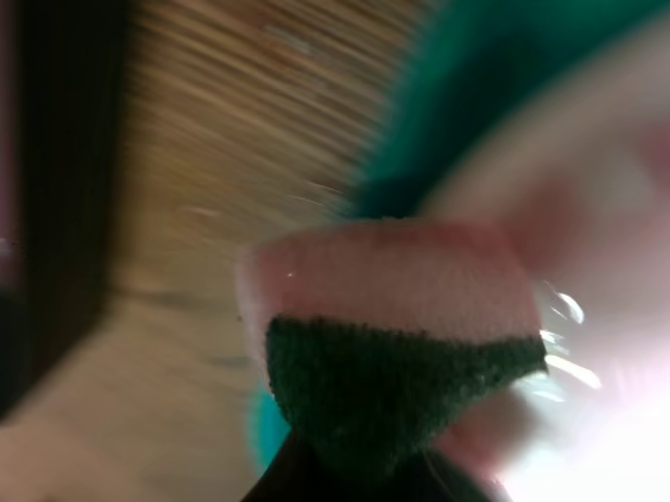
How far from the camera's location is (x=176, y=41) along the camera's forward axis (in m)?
0.111

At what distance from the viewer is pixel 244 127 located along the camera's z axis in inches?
4.46

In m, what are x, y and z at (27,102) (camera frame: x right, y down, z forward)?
(-0.089, -0.043, 0.133)

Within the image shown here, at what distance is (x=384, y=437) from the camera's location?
0.069 metres

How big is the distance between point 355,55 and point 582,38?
0.142 feet

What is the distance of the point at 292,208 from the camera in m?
0.117

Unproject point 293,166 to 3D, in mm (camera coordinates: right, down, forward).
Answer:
(-10, -21, 113)

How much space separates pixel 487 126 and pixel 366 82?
27mm

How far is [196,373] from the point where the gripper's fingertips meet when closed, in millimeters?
84

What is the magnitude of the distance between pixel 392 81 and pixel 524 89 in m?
0.026

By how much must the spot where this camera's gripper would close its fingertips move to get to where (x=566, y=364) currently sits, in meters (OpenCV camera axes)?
(0.051, -0.008, 0.007)

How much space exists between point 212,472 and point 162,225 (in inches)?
4.22

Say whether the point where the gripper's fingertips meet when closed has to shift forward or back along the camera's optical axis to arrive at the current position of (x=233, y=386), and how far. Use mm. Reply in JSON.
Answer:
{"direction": "forward", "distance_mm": 62}

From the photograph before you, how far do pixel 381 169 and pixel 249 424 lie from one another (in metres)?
0.108

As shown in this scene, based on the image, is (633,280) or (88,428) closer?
(633,280)

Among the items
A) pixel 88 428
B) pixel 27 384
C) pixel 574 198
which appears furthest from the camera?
pixel 88 428

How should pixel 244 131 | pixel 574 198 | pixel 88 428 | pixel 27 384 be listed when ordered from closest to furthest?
pixel 574 198 → pixel 244 131 → pixel 27 384 → pixel 88 428

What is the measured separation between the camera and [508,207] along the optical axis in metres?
0.095

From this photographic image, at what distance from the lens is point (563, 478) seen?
0.379ft

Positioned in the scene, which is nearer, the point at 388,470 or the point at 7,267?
the point at 388,470

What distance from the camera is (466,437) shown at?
4.71 inches

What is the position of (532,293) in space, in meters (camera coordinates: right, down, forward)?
(0.043, 0.009, 0.097)

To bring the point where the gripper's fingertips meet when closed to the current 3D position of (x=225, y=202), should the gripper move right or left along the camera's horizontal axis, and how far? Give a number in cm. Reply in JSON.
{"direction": "left", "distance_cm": 3.2}

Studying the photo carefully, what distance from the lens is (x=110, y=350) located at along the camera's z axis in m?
0.176

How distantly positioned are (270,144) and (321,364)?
0.061 m

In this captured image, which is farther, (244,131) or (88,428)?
(88,428)

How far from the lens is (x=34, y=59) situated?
0.126 meters
